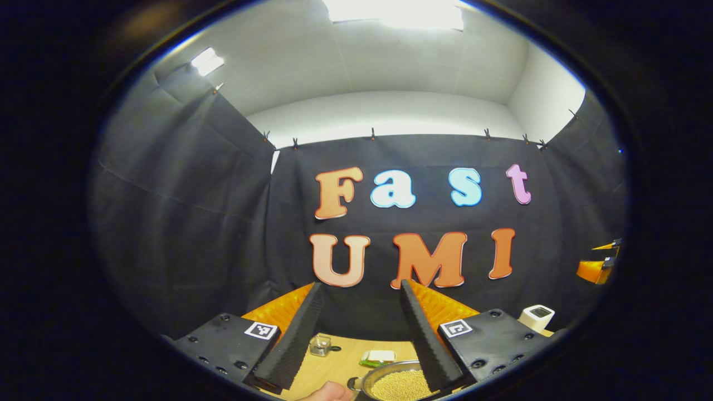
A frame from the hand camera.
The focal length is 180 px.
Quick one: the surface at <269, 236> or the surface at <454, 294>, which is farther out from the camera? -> The surface at <269, 236>
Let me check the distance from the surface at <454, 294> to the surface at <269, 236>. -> Approximately 78.6 centimeters
